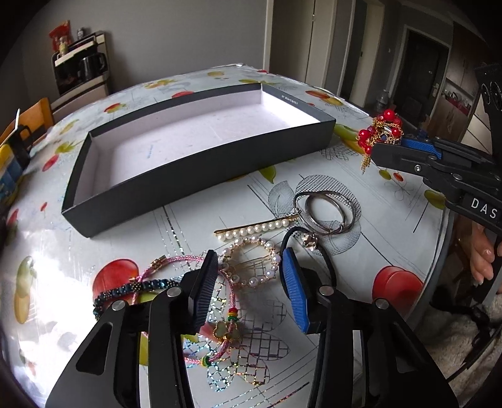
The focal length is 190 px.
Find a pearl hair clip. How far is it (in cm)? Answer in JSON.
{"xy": [278, 222], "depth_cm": 14.7}
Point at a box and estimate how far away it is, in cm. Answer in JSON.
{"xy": [171, 149], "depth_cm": 21.0}
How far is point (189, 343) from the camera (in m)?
0.09
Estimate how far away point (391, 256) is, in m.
0.13
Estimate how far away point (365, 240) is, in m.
0.14
